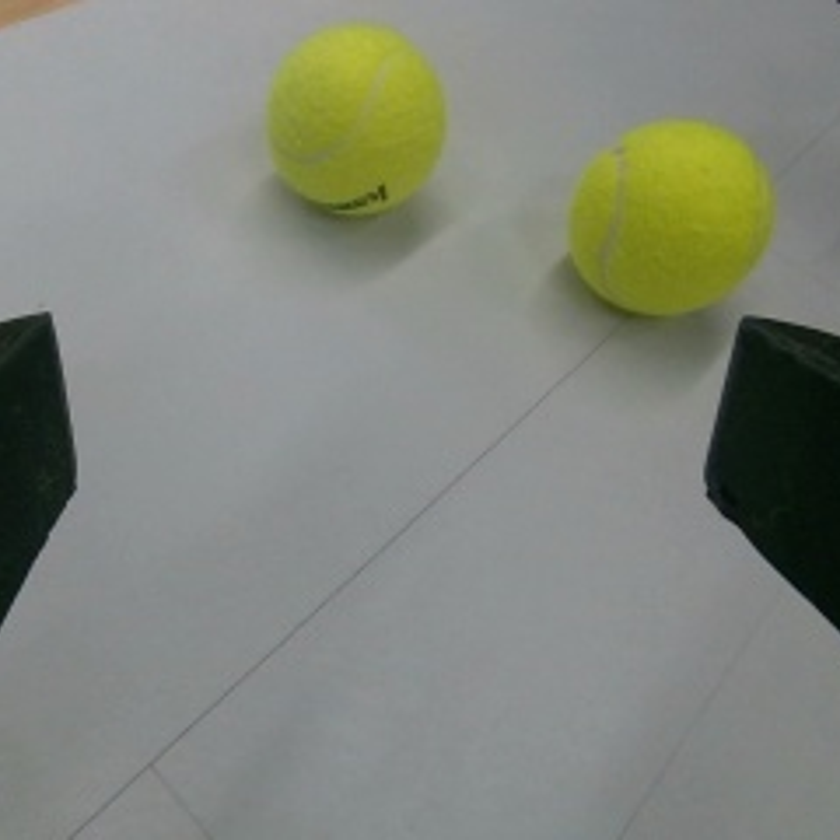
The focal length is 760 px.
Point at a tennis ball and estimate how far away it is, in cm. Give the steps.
Position in the image: (673, 201)
Edge pixels: (572, 217), (771, 217)
Size in pixels = 771 − 572 = 199 px
Actual size ≈ 6.3 cm
Depth = focal length × actual size / size in pixels = 760 × 6.3 / 199 = 24.1 cm
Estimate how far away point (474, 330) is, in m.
0.274
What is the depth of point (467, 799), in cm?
18.5
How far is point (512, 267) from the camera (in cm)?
29.5
